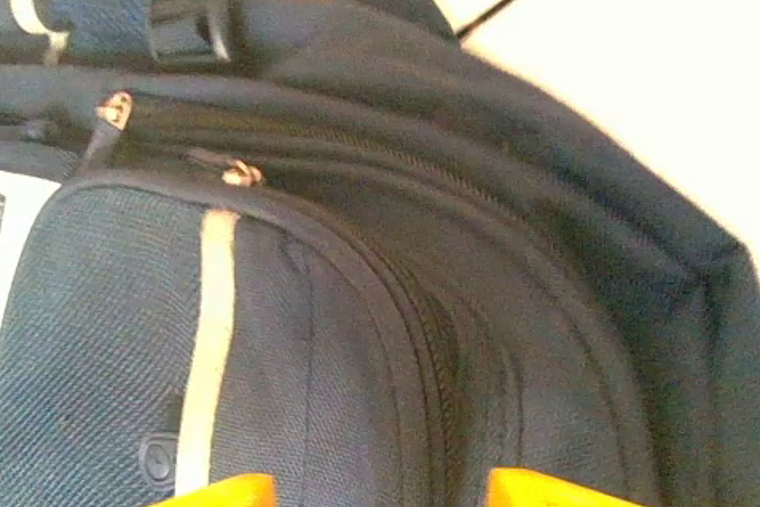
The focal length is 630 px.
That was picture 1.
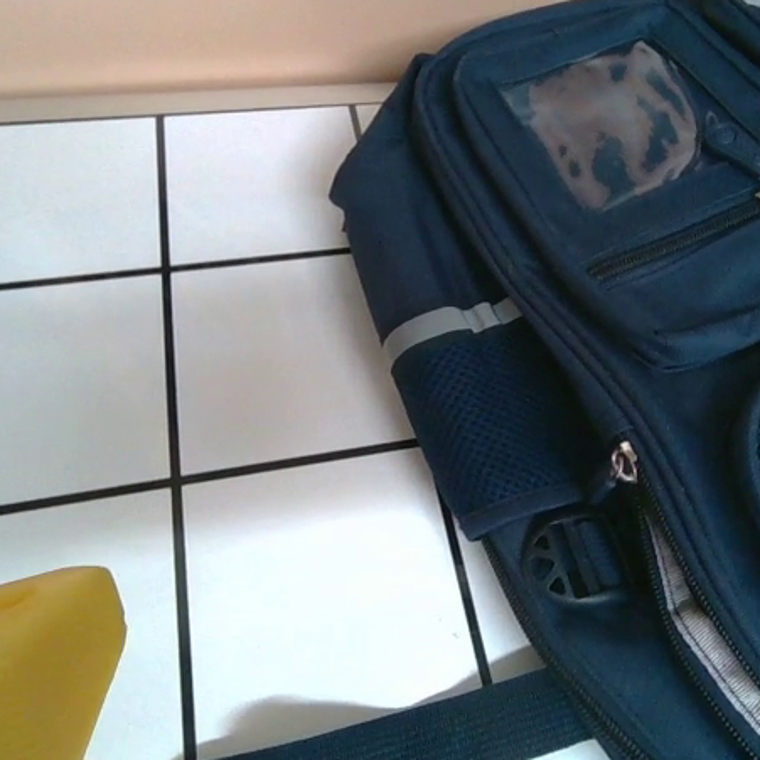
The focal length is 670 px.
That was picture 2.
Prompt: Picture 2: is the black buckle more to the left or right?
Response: right

